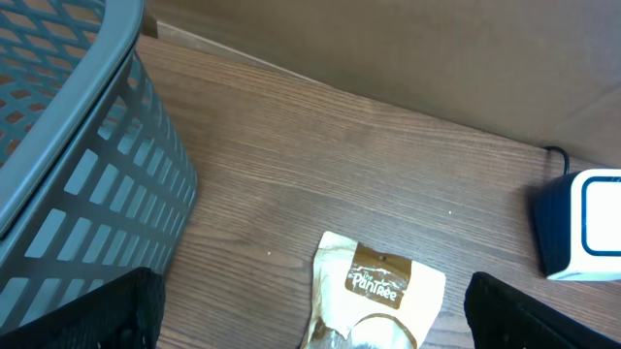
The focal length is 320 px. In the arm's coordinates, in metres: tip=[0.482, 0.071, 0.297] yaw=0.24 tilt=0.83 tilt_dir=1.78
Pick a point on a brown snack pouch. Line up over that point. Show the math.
Brown snack pouch: at (378, 291)
Where the gripper would land: (301, 296)
Offset right in the image ≈ 0.087 m
Offset up in the image ≈ 0.006 m
Image right, in the arm's axes = (cos(yaw), sin(yaw)) = (cos(0.24), sin(0.24)) = (0.971, 0.238)
Image up, in the arm's axes = (-sin(yaw), cos(yaw)) = (-0.238, 0.971)
Move = offset right × image right + offset up × image up = 0.087 × (0.971, 0.238) + 0.006 × (-0.238, 0.971) = (0.083, 0.027) m
Target = tip + move = (0.482, 0.071) + (0.083, 0.027) = (0.565, 0.098) m
Distance to move = √(0.083² + 0.027²) = 0.087 m
Lined up before moving (within 0.02 m)? 0.087 ≥ 0.02, so no
